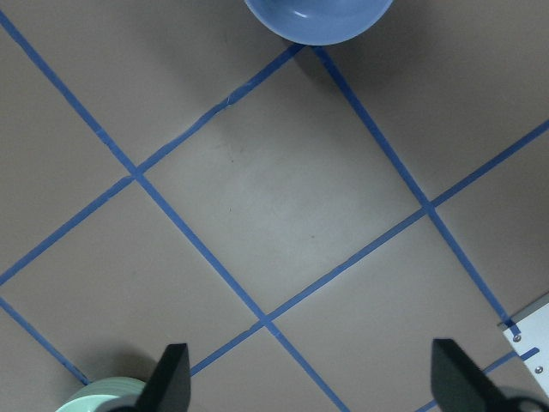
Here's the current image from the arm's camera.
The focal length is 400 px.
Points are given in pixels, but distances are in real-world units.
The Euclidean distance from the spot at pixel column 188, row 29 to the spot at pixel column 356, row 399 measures 49.5 cm.
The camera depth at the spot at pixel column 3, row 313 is 48.4 cm.
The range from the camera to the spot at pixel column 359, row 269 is 48.3 cm.
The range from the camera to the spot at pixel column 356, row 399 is 52.8 cm.
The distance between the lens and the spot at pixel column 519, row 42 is 42.4 cm.
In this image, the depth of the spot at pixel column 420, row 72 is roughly 42.9 cm.
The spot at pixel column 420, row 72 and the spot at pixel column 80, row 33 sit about 36.0 cm from each other.
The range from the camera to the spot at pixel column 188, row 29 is 41.1 cm.
